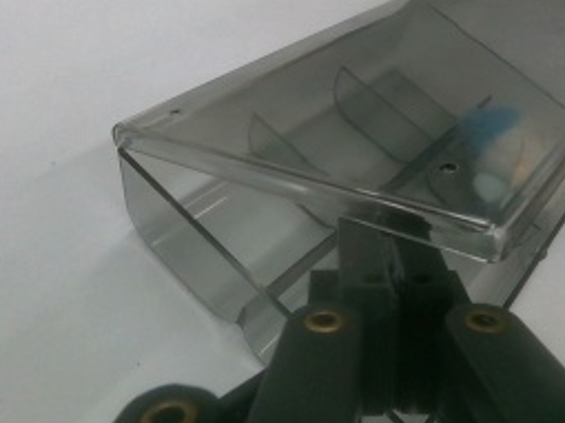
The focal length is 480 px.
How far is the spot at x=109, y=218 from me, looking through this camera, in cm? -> Roughly 18.9 cm.
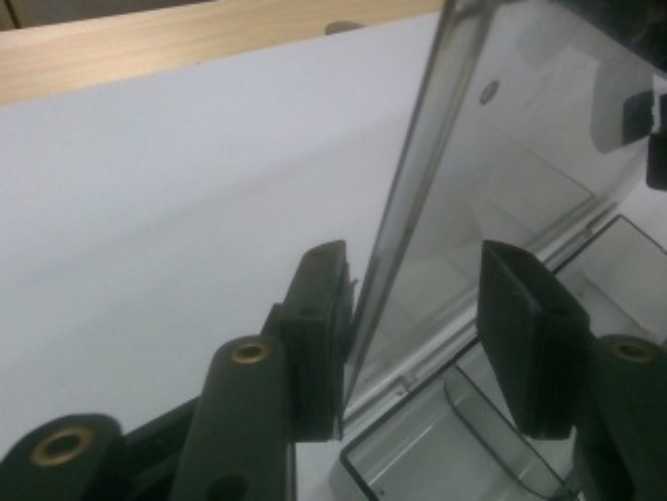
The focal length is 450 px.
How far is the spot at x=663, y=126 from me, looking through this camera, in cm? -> Roughly 18.2 cm.
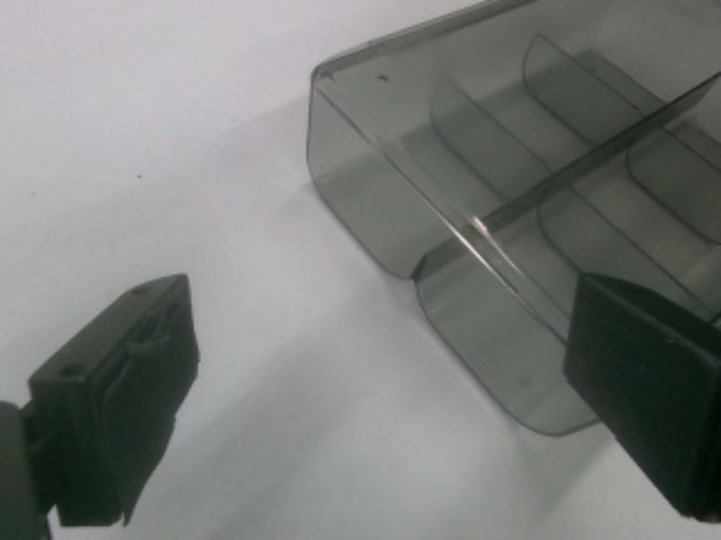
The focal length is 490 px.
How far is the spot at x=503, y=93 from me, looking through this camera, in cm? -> Roughly 22.7 cm.
